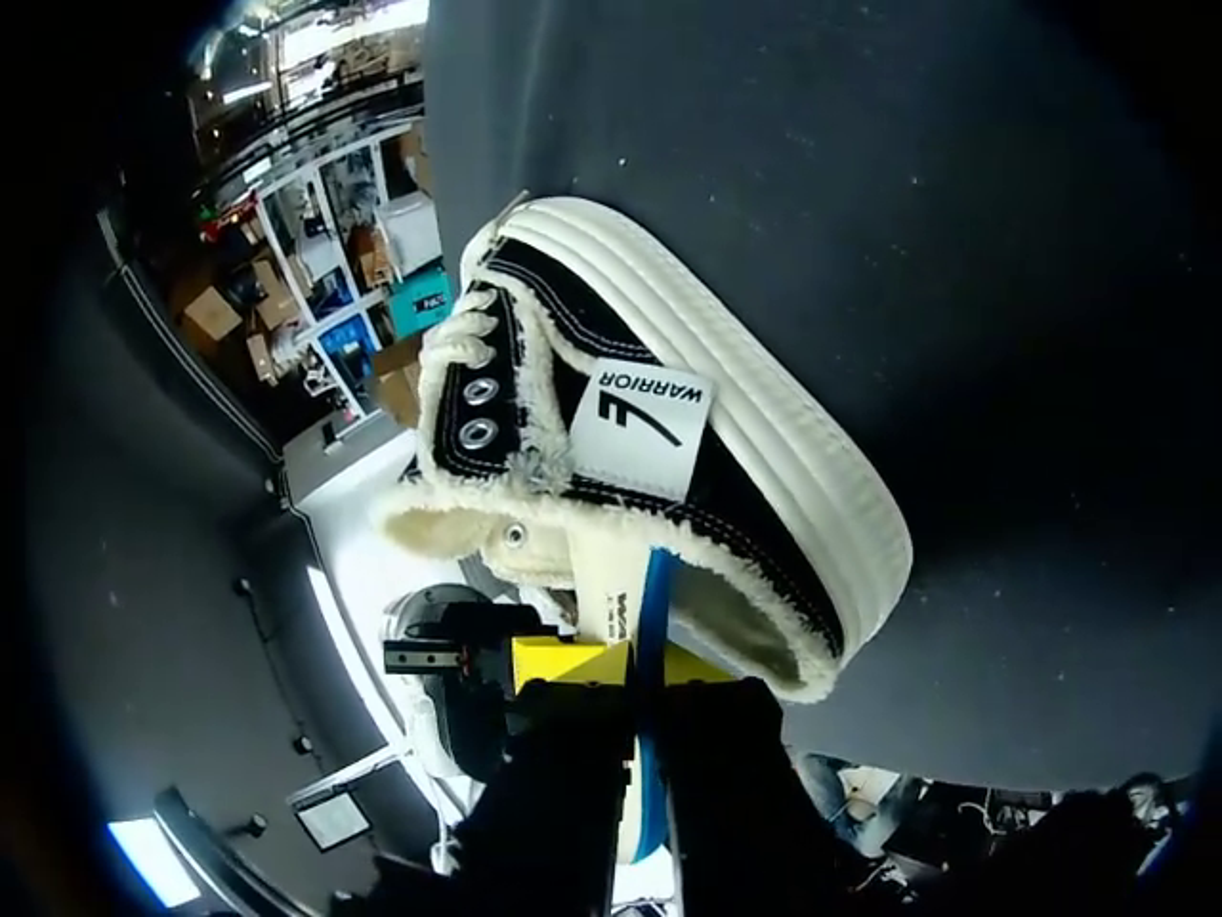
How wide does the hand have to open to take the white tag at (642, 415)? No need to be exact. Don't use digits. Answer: Three centimetres.
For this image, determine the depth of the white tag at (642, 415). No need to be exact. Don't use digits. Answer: Eleven centimetres.
